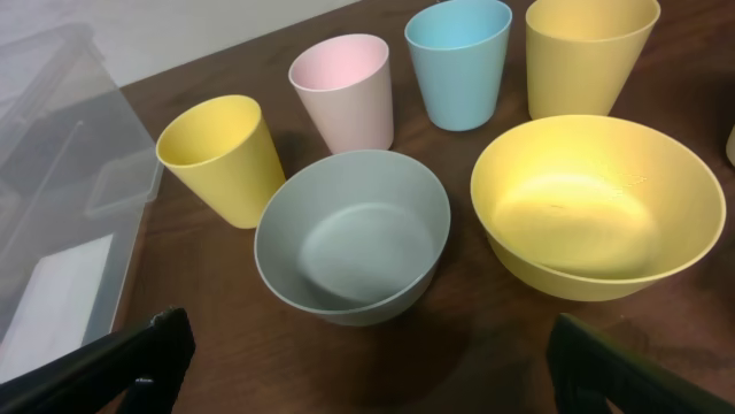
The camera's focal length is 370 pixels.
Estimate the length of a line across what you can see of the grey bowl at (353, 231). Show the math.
True span ≈ 11.4 cm
Opposite edges: (272, 200), (434, 264)
Apparent span = √((434 − 272)² + (264 − 200)²) = 174 px
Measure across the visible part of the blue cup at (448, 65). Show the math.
True span ≈ 6.5 cm
Opposite edges: (414, 65), (503, 65)
Apparent span = 503 − 414 = 89 px
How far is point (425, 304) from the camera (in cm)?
22.6
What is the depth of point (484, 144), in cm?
30.0
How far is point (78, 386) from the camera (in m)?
0.060
